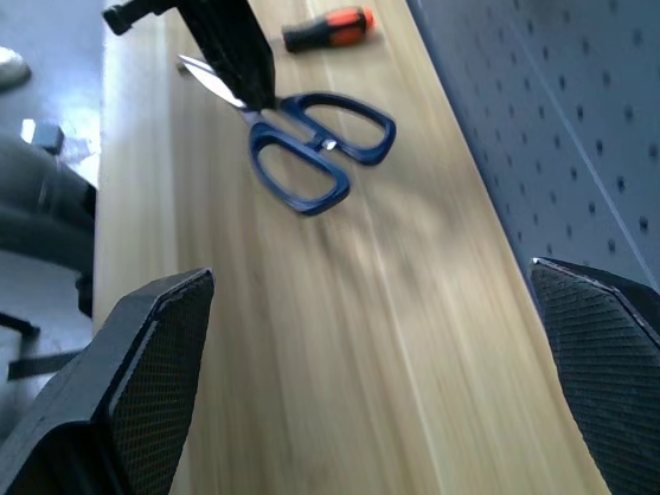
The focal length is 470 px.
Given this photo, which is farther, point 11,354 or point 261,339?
point 11,354

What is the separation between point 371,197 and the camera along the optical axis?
0.346m

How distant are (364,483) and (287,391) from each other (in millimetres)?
66

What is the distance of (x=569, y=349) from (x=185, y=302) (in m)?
0.073

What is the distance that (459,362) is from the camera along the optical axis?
0.957 feet

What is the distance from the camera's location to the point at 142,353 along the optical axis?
67 mm

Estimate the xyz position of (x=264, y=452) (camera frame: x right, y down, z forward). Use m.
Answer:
(-0.036, 0.115, 0.261)

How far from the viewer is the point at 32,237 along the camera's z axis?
1.414 ft

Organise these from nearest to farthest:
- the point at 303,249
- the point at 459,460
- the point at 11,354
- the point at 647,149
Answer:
1. the point at 647,149
2. the point at 459,460
3. the point at 303,249
4. the point at 11,354

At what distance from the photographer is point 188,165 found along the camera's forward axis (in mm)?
350

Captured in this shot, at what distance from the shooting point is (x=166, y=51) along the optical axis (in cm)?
40.5

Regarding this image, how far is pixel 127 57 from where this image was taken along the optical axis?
1.312 ft

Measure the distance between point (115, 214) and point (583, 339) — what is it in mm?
314

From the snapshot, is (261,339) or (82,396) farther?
(261,339)

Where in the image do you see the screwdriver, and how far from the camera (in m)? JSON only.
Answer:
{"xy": [327, 29], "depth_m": 0.416}

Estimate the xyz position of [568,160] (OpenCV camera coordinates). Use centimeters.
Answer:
(14.8, -5.4, 28.9)

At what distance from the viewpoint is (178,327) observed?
81mm

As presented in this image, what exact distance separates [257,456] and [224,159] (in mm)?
210
